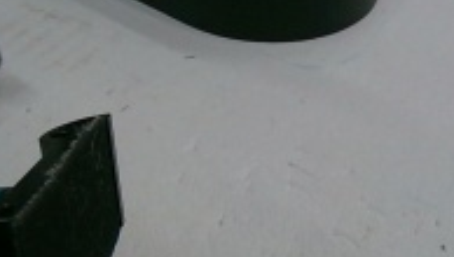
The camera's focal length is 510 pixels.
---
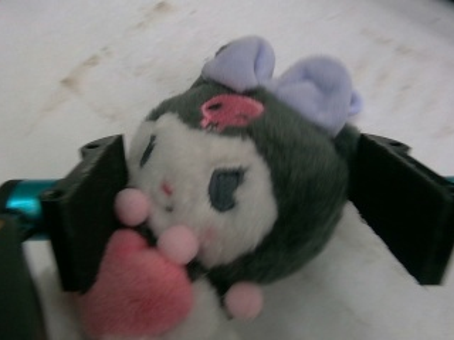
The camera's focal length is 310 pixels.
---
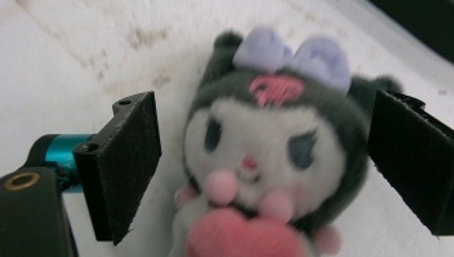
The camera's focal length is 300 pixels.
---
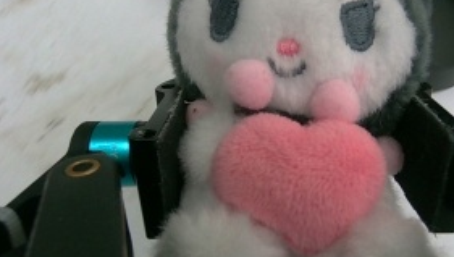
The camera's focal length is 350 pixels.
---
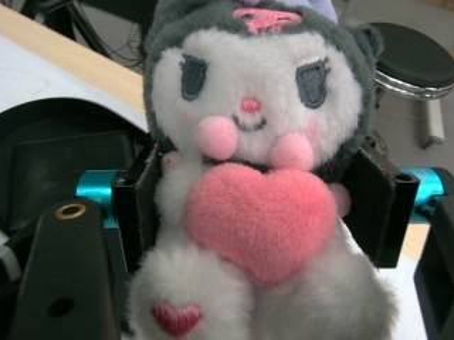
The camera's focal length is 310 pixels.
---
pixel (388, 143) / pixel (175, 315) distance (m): 1.547
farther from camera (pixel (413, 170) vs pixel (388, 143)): pixel (388, 143)
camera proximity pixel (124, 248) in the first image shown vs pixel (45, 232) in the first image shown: pixel (45, 232) in the first image shown
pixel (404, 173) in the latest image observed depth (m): 0.084
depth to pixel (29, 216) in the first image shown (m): 0.075
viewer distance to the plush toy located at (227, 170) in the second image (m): 0.087
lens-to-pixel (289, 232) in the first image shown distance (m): 0.195
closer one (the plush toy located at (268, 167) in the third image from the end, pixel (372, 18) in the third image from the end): plush toy located at (268, 167) in the third image from the end
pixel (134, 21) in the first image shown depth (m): 0.300
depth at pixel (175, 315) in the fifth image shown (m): 0.064
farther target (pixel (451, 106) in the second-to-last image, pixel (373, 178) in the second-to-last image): pixel (451, 106) in the second-to-last image
